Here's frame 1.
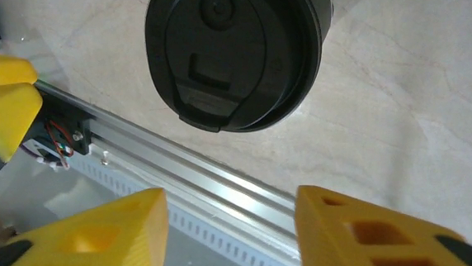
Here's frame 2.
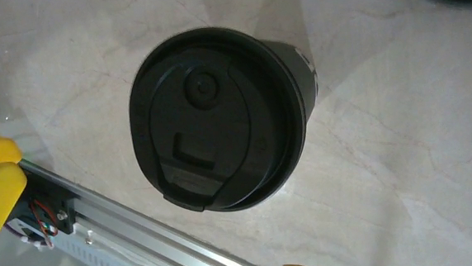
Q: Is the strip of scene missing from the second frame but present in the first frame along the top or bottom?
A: Bottom.
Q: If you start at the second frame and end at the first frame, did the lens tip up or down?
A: Down.
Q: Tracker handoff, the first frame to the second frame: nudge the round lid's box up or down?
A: Down.
